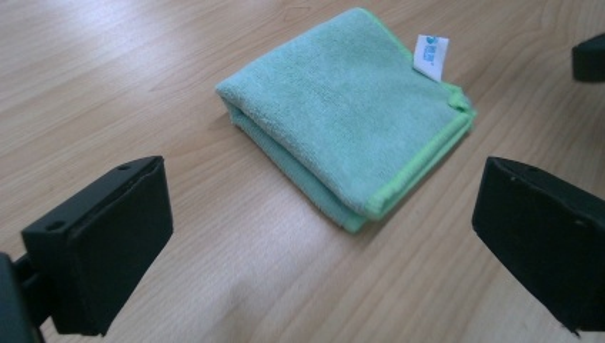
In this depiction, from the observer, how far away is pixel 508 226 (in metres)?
0.074

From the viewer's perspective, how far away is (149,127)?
19.7 centimetres

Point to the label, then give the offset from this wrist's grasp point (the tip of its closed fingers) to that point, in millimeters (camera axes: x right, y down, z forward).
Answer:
[430,59], offset (78, -80, 101)

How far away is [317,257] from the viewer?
161mm

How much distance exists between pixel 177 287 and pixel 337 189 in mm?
94

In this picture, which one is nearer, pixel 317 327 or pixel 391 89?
pixel 317 327

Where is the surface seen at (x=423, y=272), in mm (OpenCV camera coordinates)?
(63, 52, 160)

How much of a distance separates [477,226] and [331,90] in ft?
0.421

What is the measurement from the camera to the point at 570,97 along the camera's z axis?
0.772ft

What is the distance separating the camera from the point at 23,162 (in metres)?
0.179

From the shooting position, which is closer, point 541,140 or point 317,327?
point 317,327

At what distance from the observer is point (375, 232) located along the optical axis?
0.558ft

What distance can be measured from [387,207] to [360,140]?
0.141ft

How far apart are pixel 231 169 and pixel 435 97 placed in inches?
5.60

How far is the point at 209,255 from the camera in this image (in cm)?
15.8

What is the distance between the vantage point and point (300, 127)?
6.97 inches

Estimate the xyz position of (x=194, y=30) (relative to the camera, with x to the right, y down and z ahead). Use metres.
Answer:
(-0.087, -0.114, 0.249)

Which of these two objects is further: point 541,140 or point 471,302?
point 541,140

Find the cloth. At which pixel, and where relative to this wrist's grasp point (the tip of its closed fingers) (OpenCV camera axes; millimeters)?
(350, 107), offset (19, -41, 78)
